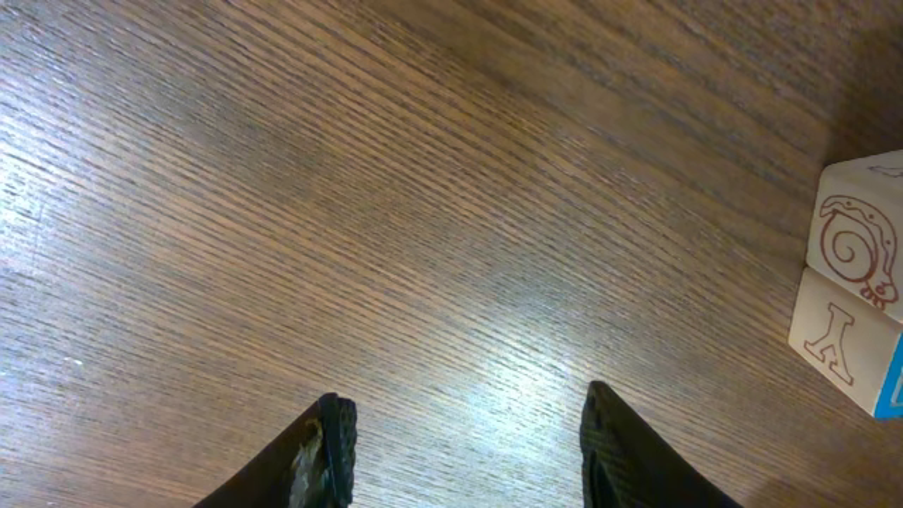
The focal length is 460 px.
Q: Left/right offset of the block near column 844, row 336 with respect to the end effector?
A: 0.10 meters to the right
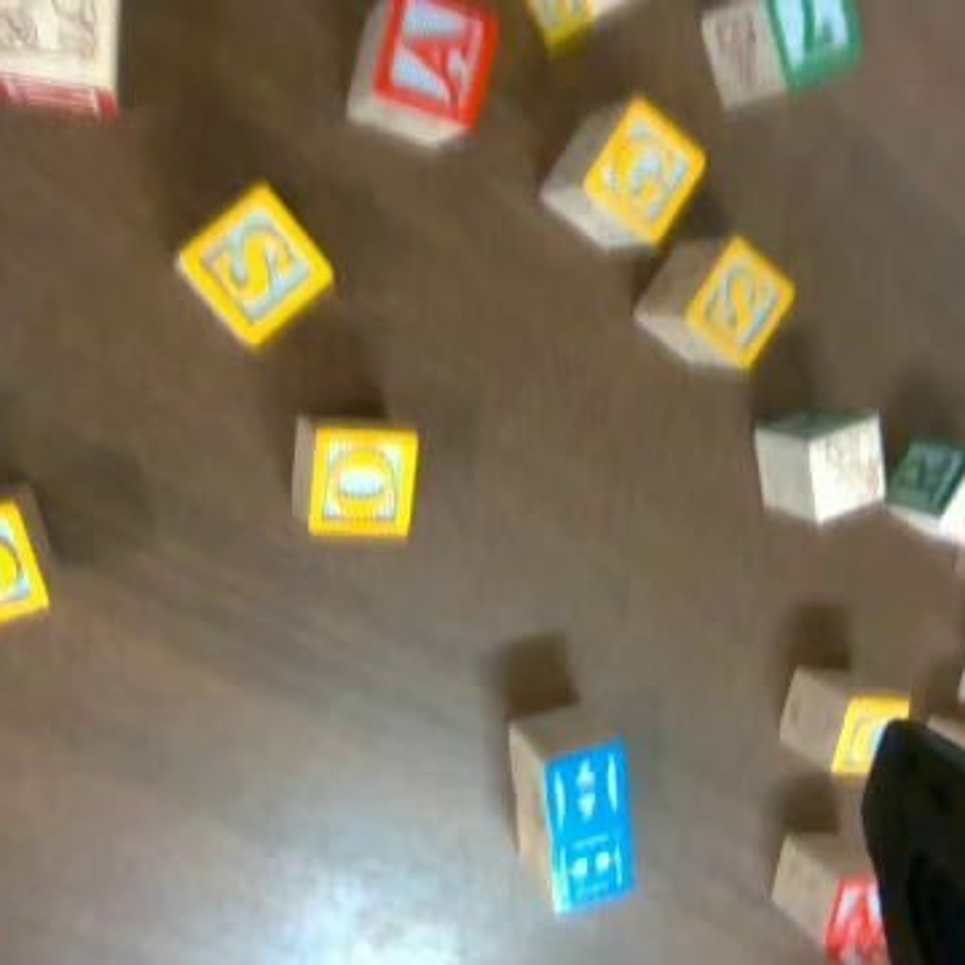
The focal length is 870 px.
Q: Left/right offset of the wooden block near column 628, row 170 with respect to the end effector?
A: 0.07 meters to the right
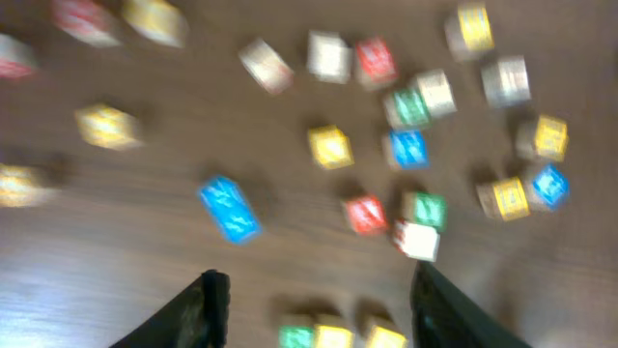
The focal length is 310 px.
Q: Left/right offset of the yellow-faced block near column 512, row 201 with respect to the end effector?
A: 0.22 meters to the right
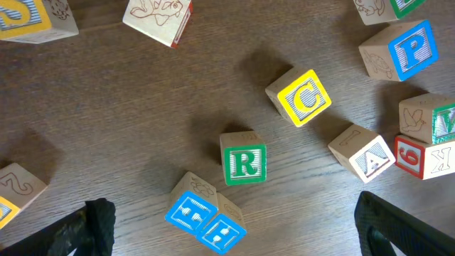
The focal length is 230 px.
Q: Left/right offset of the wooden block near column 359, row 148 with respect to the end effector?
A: 0.10 meters to the right
